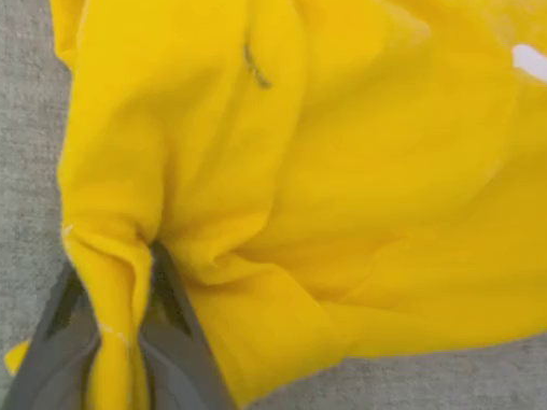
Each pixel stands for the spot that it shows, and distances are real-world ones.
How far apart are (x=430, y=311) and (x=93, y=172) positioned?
0.277 feet

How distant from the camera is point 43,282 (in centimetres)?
9.1

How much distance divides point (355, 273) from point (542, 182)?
0.061m

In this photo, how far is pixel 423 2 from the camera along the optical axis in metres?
0.135

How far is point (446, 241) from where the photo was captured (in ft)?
0.441

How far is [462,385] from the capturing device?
0.483 feet

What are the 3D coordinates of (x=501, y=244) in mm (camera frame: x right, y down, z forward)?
(52, 9, 143)

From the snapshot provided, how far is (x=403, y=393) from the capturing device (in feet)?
0.448

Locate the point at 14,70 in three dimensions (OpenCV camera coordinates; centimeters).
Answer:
(-5.2, -2.7, 9.8)

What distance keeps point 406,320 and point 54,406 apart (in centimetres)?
8.4

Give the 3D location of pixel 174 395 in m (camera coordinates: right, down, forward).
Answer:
(-0.013, 0.024, 0.067)

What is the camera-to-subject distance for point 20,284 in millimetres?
89

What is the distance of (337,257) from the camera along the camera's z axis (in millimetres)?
121

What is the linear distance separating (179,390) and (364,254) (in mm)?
65

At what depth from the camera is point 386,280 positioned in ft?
0.406

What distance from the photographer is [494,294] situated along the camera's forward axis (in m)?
0.140
